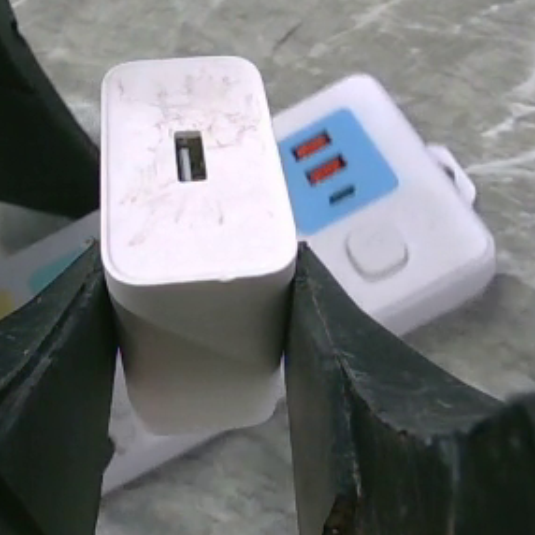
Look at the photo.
Would pulling the white charger plug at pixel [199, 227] toward the white power strip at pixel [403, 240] mean dragging it to the right in the image? yes
In this frame rotated by 180 degrees, is the white power strip to the left or right of the white charger plug? left
Subtracting the camera distance of the white charger plug from that of the white power strip, is the result positive or negative? positive
